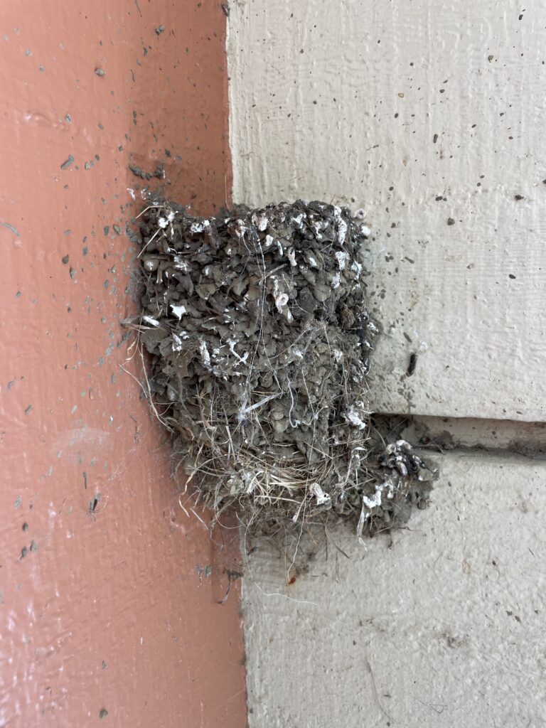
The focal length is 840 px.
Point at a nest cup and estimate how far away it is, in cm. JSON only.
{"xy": [271, 364], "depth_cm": 38.9}
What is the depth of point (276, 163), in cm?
45.9
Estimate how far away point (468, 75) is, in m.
0.411
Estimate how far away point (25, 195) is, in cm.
32.3
